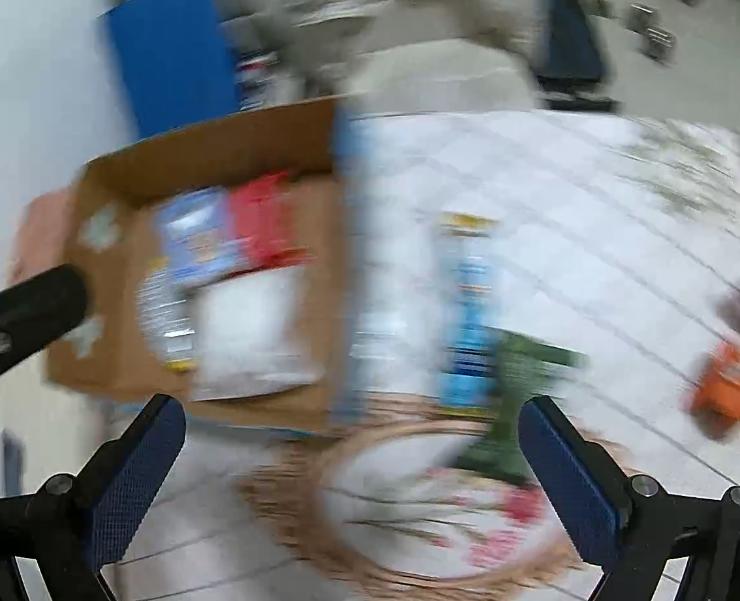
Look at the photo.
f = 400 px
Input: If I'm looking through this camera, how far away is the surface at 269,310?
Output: 319 mm
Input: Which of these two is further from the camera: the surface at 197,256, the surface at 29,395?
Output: The surface at 29,395
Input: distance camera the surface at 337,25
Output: 666 mm
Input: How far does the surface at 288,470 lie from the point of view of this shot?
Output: 348 mm
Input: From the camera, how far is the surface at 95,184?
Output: 375 mm
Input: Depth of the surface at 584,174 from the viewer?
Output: 343 mm
